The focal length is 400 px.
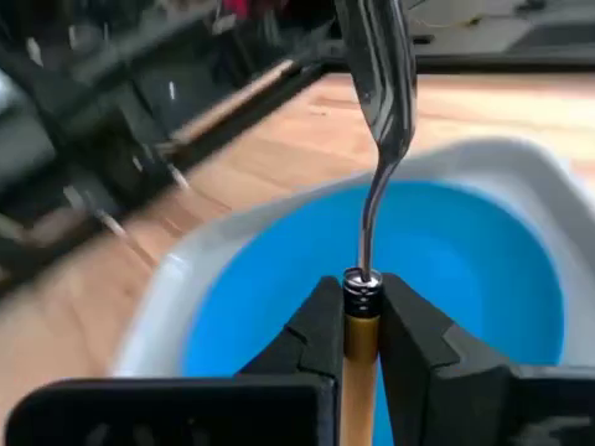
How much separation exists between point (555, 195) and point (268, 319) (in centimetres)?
21.9

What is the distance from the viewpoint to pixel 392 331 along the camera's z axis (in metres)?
0.078

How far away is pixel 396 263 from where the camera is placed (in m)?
0.291

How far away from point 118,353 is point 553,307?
1.072ft

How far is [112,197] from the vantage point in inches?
21.78

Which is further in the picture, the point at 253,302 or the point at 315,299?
the point at 253,302

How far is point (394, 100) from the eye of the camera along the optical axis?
8.3 centimetres

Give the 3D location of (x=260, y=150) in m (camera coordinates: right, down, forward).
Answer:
(-0.048, -0.098, 0.551)

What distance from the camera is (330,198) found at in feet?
1.182

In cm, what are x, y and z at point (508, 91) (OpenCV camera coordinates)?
(22.4, -14.0, 41.2)

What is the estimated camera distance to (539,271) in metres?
0.220

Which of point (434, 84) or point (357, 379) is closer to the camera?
point (357, 379)

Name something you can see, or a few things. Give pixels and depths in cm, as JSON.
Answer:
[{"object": "small silver-bowled spoon", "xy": [392, 119], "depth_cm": 8.4}]

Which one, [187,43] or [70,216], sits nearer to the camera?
[70,216]

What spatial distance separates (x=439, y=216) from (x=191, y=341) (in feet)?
0.667

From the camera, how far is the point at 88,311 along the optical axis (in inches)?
16.49

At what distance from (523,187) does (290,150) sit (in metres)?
0.294

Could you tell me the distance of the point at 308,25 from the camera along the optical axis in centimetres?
245.9
